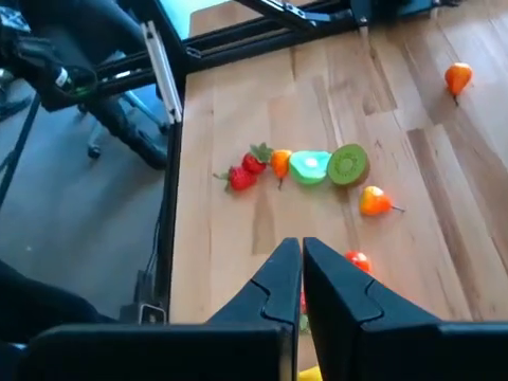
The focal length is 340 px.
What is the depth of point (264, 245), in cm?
40.4
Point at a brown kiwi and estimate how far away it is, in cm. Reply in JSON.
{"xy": [348, 162], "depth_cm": 39.3}
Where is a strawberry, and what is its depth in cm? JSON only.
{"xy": [240, 178], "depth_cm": 43.3}
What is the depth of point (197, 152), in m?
0.50
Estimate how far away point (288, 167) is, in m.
0.43
